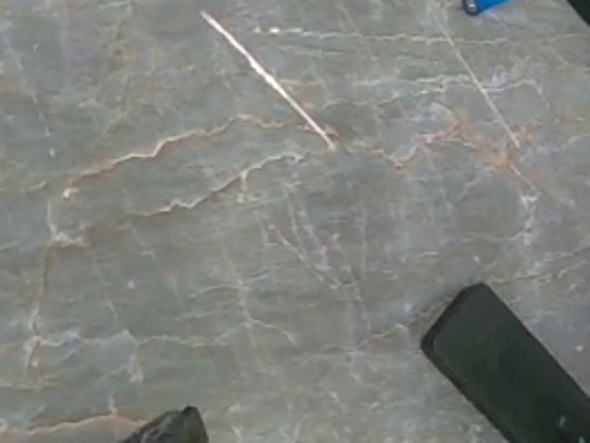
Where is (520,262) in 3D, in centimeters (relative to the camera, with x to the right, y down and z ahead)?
(9.7, 1.7, 41.3)

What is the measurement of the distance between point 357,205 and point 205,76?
75mm

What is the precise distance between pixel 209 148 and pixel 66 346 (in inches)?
3.47

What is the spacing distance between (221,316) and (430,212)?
99 mm

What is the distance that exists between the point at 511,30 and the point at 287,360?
0.607ft

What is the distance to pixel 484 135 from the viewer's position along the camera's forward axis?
0.420m

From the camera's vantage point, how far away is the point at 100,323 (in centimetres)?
34.5

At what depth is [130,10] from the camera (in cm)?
37.4

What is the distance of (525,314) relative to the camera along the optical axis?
407 mm

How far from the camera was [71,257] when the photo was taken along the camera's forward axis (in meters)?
0.346

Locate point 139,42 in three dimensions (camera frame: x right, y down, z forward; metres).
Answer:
(-0.054, -0.064, 0.373)

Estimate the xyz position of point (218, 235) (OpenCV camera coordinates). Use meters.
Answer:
(-0.026, 0.005, 0.366)

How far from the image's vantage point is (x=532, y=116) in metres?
0.431

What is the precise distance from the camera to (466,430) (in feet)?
1.265

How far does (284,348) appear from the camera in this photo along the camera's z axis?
0.366 meters

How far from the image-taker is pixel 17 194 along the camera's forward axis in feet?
1.132

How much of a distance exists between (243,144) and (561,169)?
0.148 m

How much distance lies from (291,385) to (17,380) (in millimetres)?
94
